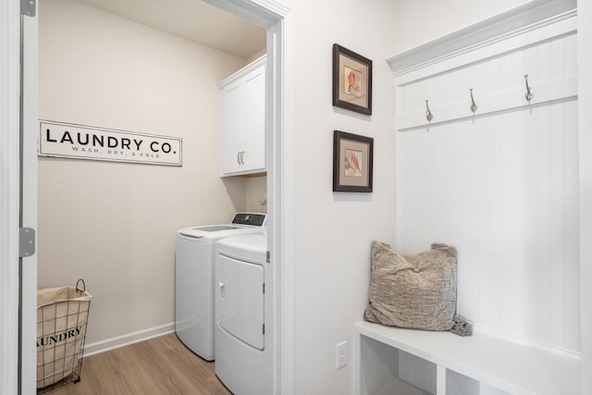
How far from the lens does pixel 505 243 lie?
153 centimetres

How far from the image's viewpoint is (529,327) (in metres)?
1.44

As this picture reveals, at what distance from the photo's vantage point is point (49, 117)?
2291 millimetres

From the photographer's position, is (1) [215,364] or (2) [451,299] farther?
(1) [215,364]

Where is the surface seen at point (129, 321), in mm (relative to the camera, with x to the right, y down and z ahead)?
(-1409, 1052, 2621)

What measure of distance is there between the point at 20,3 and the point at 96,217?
6.41 feet

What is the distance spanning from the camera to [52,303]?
6.48ft

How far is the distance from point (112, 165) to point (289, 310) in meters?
2.05

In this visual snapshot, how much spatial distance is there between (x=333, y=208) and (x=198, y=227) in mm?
1741

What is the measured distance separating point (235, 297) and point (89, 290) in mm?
1405

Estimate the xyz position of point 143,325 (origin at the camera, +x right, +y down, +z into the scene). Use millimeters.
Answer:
(-1327, 1113, 2693)

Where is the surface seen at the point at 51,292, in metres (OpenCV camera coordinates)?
(-1.74, 0.68, 2.20)

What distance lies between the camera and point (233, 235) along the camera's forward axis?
7.63 ft

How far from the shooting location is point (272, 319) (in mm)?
1415

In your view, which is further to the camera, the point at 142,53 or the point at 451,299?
the point at 142,53

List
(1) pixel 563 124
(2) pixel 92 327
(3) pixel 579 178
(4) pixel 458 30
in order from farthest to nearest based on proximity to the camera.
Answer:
(2) pixel 92 327 > (4) pixel 458 30 > (1) pixel 563 124 > (3) pixel 579 178

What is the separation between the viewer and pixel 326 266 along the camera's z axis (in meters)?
1.55

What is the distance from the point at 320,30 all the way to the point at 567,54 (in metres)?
1.10

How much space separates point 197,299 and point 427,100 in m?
2.13

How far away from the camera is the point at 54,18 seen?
230cm

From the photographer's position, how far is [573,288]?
1.32 metres

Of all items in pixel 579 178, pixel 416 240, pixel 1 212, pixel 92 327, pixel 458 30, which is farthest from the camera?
pixel 92 327

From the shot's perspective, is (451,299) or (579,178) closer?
(579,178)
